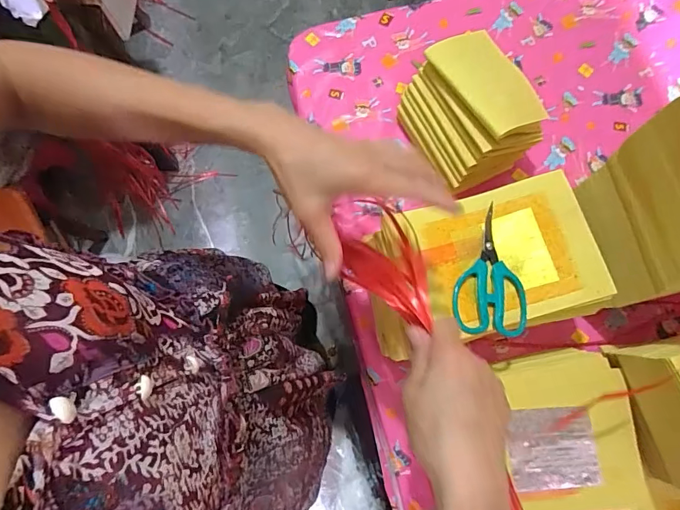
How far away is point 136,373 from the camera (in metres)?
0.233

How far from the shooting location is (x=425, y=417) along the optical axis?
281 mm

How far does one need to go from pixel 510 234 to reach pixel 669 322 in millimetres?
299

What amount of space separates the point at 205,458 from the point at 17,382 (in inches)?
4.70

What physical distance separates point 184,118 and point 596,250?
450 millimetres

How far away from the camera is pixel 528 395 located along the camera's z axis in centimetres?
53.8

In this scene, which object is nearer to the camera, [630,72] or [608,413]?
[608,413]

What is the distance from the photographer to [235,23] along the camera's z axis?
1.583 meters

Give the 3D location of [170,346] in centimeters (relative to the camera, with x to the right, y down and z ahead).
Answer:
(-11.0, 5.9, 27.9)

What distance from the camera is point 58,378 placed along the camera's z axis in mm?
196

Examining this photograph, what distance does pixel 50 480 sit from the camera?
176 mm

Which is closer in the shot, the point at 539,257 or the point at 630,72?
the point at 539,257

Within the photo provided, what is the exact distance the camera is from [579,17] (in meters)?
0.697

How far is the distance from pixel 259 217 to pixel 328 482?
0.856 m

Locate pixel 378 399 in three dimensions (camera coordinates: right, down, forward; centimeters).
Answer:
(5.3, 20.0, 59.8)

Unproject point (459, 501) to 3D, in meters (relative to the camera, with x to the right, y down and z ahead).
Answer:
(0.068, 0.140, 0.245)

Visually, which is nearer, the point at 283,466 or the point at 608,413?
the point at 283,466

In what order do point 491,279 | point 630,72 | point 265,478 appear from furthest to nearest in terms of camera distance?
point 630,72, point 491,279, point 265,478

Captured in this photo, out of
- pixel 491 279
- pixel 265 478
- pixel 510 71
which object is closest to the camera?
pixel 265 478

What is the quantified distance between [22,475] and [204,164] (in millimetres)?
1363

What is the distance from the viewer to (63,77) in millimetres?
319

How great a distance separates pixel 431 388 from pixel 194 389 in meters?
0.159

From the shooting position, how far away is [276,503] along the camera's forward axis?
1.383 feet
